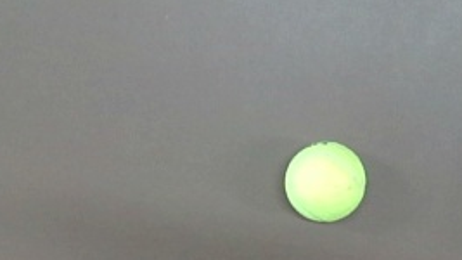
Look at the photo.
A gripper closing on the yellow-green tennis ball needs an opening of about 64 millimetres.
